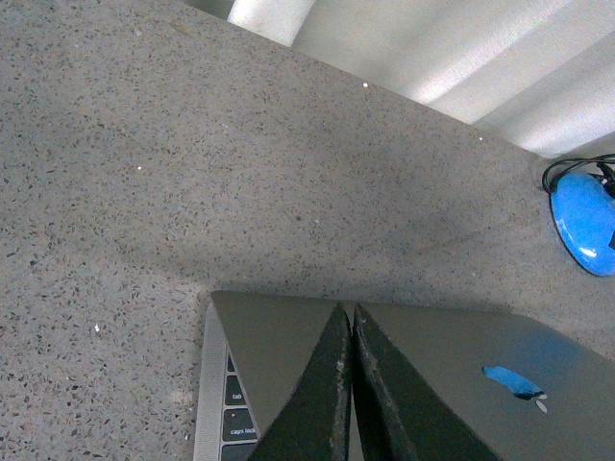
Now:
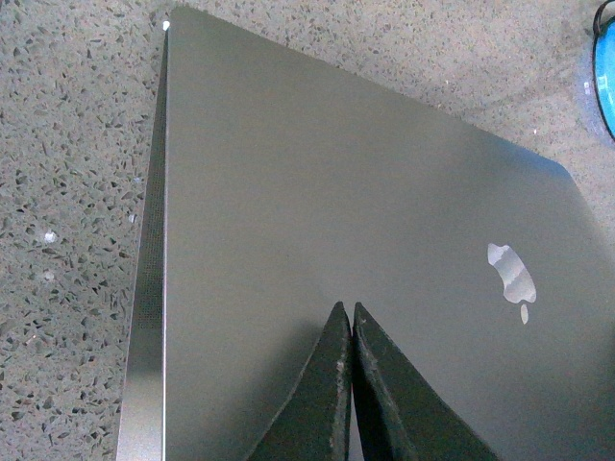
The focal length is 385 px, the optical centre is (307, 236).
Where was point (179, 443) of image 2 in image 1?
out of view
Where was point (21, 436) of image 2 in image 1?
out of view
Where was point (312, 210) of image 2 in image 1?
hidden
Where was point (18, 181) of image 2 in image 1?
[123, 426]
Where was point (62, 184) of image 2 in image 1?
[147, 422]
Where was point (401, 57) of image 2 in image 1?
[372, 263]
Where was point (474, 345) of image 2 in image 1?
out of view
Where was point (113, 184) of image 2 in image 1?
[177, 415]
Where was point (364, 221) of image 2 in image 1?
hidden
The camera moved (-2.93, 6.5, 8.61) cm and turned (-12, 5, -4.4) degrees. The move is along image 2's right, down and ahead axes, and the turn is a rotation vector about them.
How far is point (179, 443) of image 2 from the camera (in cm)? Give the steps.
Match in image 1: out of view, so can't triangulate
Estimated depth ≈ 7.7 cm
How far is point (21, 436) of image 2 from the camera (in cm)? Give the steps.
Match in image 1: out of view, so can't triangulate
Estimated depth ≈ 11.3 cm
